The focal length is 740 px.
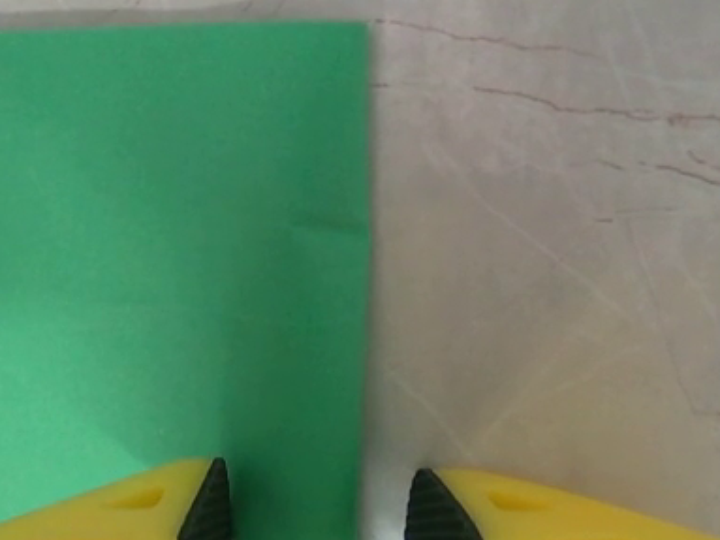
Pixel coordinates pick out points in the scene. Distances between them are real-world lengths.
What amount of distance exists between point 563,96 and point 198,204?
1.69 inches

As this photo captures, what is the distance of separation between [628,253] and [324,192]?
0.03 m

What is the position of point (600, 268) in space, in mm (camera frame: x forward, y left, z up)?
(77, -25, 0)

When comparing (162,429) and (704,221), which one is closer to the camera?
(704,221)

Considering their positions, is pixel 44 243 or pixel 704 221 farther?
pixel 44 243

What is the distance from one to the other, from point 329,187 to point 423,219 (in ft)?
0.04

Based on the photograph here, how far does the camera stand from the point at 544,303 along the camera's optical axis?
8.0 centimetres

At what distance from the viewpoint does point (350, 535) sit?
0.10 meters

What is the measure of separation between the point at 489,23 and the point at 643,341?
0.04m

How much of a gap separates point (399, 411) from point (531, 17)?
4.7 cm

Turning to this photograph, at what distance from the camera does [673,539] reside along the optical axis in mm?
72

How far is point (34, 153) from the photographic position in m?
0.09

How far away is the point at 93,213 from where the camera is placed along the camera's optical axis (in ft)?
0.30

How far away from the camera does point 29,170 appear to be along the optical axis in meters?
0.09

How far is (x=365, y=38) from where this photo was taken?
2.99 inches

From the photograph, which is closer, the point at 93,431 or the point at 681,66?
the point at 681,66

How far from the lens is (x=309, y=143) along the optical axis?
0.08 m

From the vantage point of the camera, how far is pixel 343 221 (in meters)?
0.08

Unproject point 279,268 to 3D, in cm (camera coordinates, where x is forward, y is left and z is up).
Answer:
(8.7, 1.0, 0.0)

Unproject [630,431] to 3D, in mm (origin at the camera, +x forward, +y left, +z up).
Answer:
(82, -29, -17)
